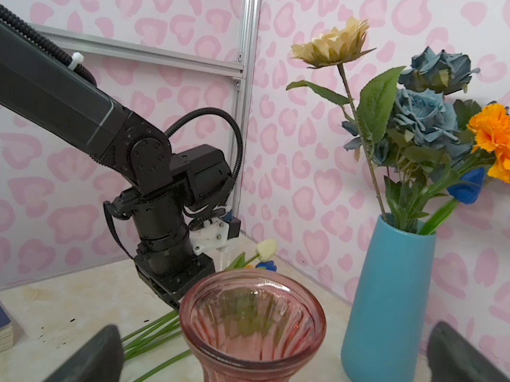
Input: If someone said the blue vase at column 379, row 349 is to the right of the pink vase at column 277, row 323 in this photo, would they be right?
A) yes B) no
Output: A)
Input: If you packed items into a bag while scanning the picture left to right, would the pink vase at column 277, row 323 go in after the blue vase at column 379, row 349?
A) yes B) no
Output: B)
Input: If the true camera distance of the blue vase at column 379, row 349 were mistakenly recorded as the distance of the pink vase at column 277, row 323, would the recorded value for the pink vase at column 277, row 323 be too low or too high?
A) too low B) too high
Output: B)
